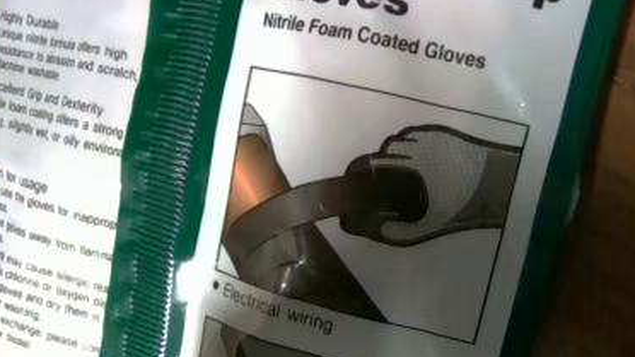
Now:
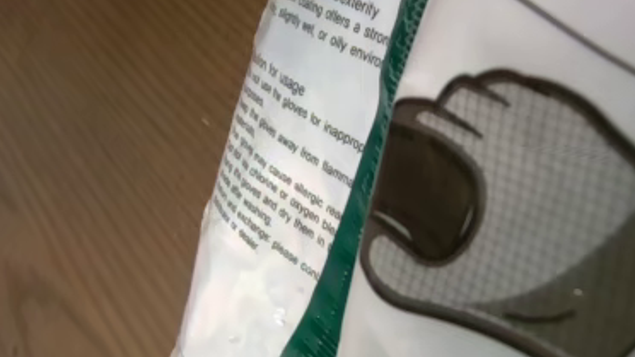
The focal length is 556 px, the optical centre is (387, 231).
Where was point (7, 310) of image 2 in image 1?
out of view
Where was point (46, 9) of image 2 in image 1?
out of view
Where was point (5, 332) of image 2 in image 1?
out of view
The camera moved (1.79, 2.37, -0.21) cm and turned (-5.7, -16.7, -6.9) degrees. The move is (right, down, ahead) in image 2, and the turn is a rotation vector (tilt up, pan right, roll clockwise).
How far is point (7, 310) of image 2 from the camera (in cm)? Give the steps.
Match in image 1: out of view, so can't triangulate
Depth ≈ 24.7 cm
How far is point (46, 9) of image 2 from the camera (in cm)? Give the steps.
Match in image 1: out of view, so can't triangulate
Depth ≈ 19.5 cm
